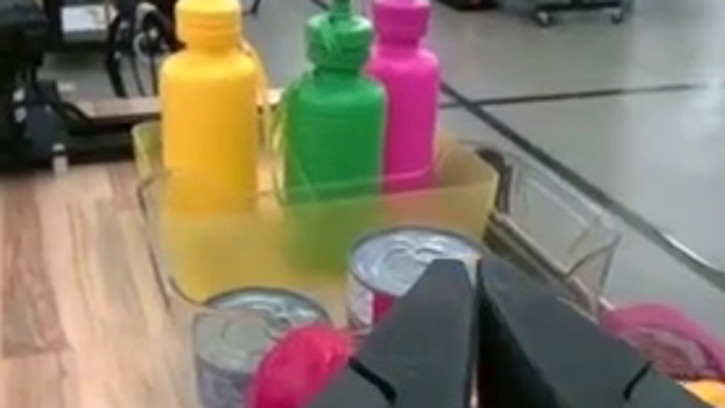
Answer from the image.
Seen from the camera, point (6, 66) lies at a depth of 74 cm.
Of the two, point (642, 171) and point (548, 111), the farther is point (548, 111).
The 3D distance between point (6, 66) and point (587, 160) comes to 267 cm.
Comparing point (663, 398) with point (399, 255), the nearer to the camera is point (663, 398).
